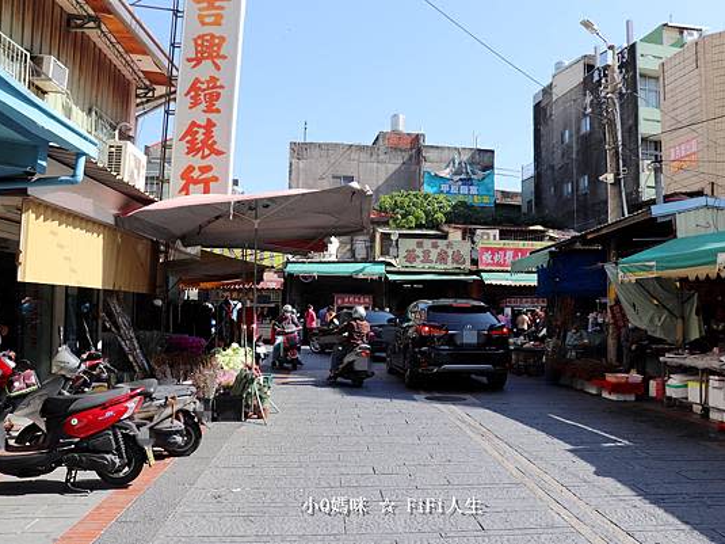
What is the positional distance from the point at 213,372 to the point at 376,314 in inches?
452

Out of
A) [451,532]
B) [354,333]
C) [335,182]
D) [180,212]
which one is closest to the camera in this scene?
[451,532]

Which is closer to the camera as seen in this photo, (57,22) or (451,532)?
(451,532)

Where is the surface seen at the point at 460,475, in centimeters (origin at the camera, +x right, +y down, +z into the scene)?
(92, 192, 594)

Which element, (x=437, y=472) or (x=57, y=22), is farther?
(x=57, y=22)

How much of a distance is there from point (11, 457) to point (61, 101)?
288 inches

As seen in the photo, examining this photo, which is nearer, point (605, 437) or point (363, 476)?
point (363, 476)

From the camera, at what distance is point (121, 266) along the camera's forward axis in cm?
914

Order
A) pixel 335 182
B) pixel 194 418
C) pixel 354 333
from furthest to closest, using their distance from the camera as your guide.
pixel 335 182 > pixel 354 333 > pixel 194 418

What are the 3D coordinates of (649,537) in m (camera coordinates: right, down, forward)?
(1.98, 1.83, 4.30)

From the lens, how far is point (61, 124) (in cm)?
444

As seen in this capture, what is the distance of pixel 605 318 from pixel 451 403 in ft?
19.0

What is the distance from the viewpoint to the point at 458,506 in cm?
500

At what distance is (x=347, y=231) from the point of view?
422 inches

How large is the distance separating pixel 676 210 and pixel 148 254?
8.68 meters

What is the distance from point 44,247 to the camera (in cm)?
679

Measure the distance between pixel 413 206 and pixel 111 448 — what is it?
2551cm

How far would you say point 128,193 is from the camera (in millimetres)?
8975

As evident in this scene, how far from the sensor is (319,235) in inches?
447

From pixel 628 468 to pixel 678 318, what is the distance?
212 inches

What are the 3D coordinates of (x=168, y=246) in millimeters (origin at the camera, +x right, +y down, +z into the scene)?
(-3427, -456, 11276)

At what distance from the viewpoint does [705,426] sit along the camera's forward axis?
8.37 metres

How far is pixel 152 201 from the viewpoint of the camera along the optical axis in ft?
32.7
